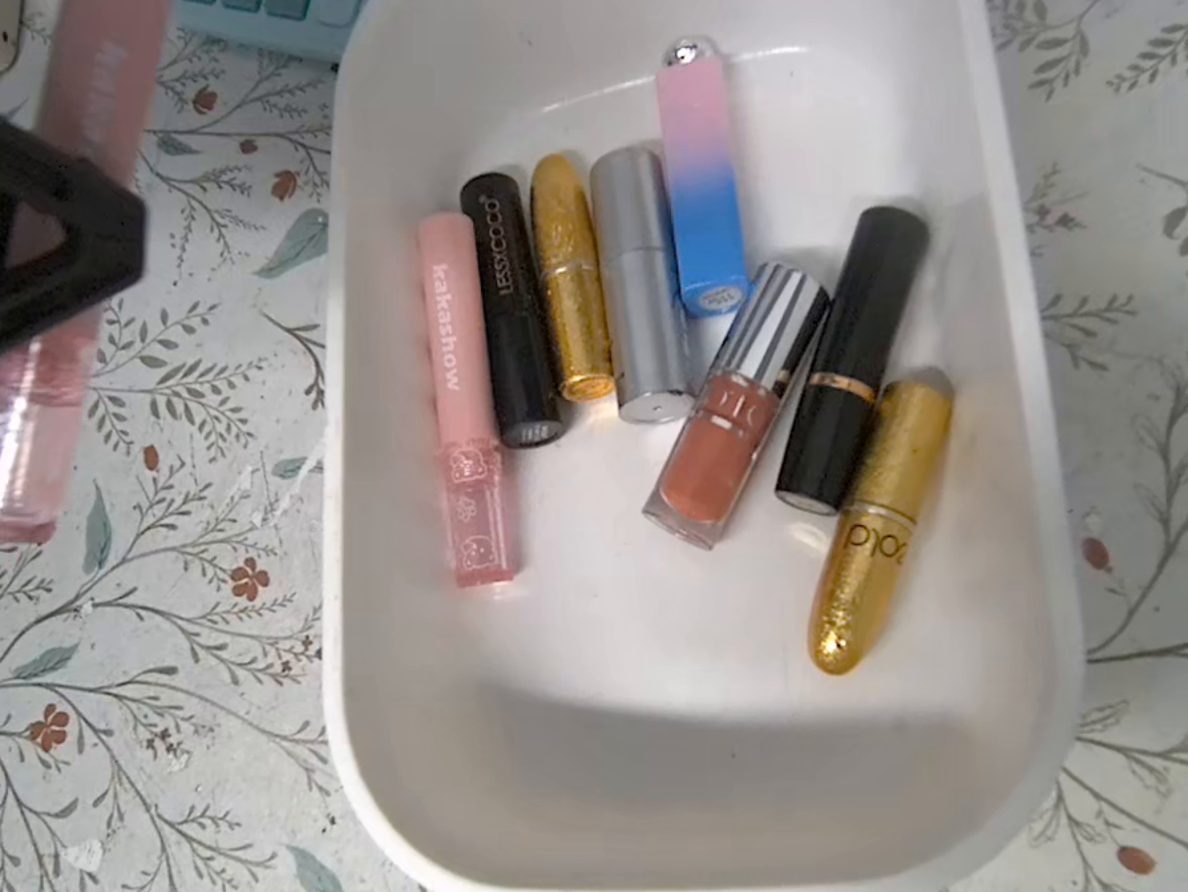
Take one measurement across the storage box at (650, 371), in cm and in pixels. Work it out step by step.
Actual size ≈ 16.8 cm
Opposite edges: (330, 393), (1043, 346)
Apparent size = √((1043 − 330)² + (393 − 346)²) = 715 px
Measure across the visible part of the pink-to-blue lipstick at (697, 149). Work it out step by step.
Actual size ≈ 8.4 cm
Opposite edges: (685, 38), (717, 315)
Apparent size = √((717 − 685)² + (315 − 38)²) = 279 px
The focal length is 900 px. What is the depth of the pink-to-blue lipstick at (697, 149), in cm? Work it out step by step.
Distance = focal length × actual size ÷ apparent size = 900 × 8.4 ÷ 279 = 27.1 cm
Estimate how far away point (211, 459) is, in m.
0.32
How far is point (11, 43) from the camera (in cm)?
37.2
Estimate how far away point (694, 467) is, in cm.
25.1
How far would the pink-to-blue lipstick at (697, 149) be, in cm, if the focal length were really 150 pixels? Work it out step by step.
Distance = focal length × actual size ÷ apparent size = 150 × 8.4 ÷ 279 = 4.5 cm
